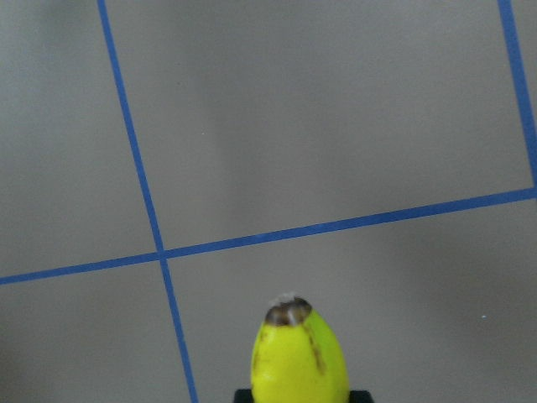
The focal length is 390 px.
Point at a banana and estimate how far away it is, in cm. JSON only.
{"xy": [299, 367], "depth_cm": 13.3}
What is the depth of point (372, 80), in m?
0.373
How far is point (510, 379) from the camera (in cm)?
36.2
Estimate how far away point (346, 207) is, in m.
0.391
